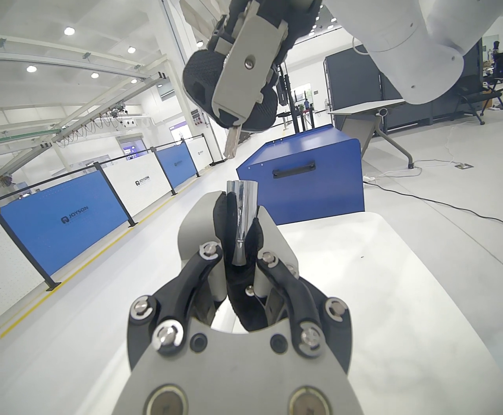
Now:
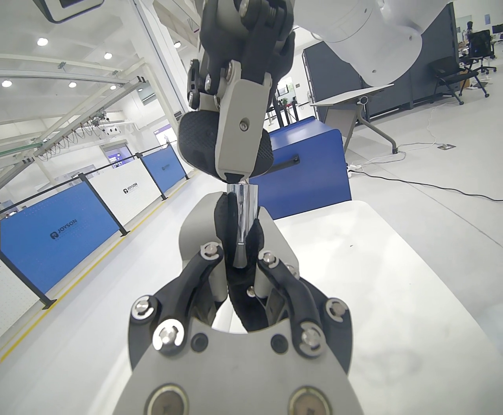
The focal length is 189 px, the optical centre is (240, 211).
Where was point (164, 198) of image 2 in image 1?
[174, 193]
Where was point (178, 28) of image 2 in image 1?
[202, 27]
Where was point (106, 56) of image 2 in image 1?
[130, 49]
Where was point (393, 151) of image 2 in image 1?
[409, 166]
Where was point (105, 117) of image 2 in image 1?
[124, 109]
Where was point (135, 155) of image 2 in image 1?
[149, 149]
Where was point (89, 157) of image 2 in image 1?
[104, 147]
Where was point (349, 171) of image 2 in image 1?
[363, 182]
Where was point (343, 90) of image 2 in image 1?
[362, 101]
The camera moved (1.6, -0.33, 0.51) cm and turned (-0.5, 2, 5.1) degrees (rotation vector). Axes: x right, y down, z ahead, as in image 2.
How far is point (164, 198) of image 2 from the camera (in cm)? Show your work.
Same point in image 1: (174, 193)
Lens distortion: small
Without the rotation = (174, 193) rotated by (0.5, -2, -5.1) degrees = (165, 197)
Disparity in x = 165 - 164 = 1 px, too small to triangulate
Depth by eye ≈ 451.9 cm
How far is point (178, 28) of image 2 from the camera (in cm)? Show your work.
Same point in image 1: (202, 27)
Lens distortion: too large to triangulate
Depth by eye ≈ 481.9 cm
